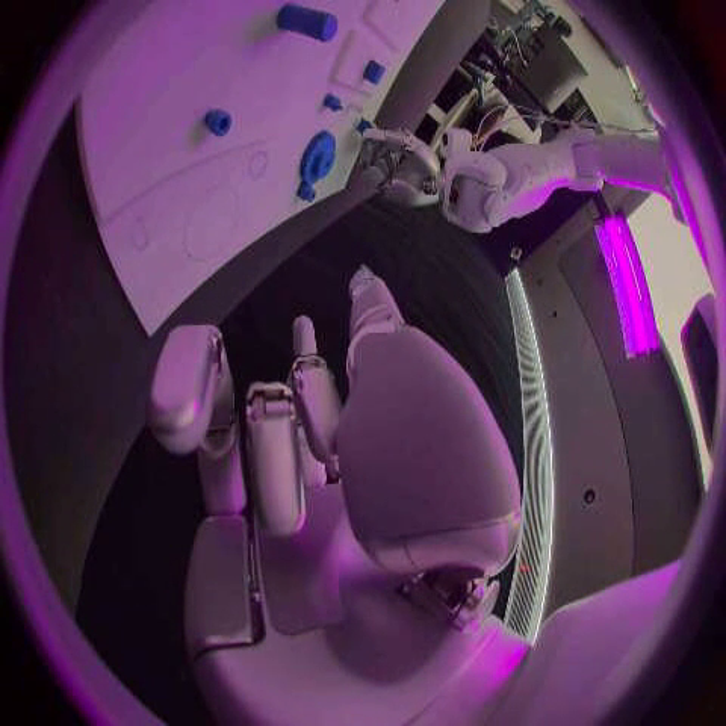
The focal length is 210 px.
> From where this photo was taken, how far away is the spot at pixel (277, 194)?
20.1 centimetres
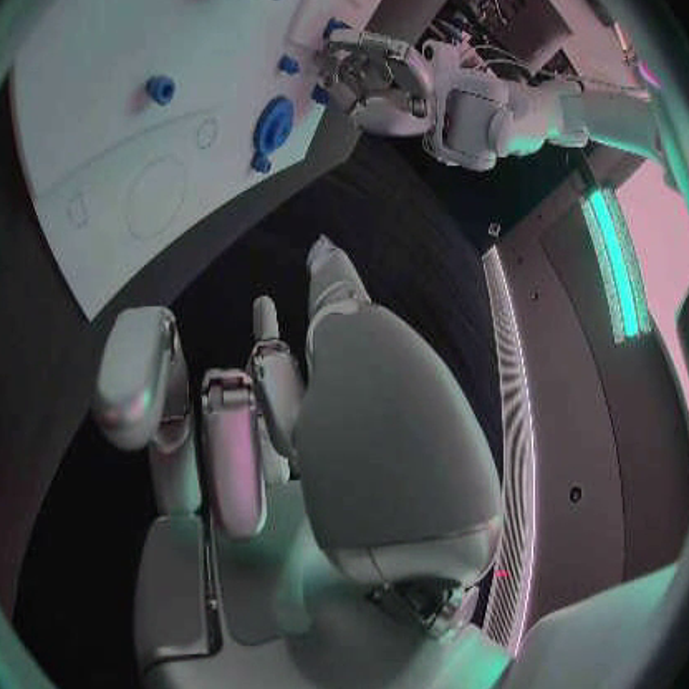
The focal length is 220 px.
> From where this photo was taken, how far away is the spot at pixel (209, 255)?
28.2 centimetres
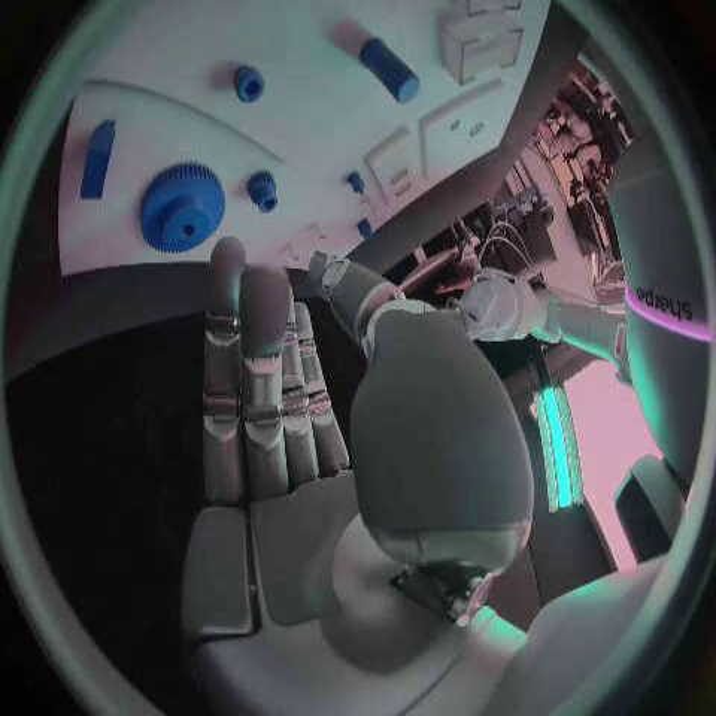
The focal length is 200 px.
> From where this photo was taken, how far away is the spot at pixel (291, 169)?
13.3 centimetres
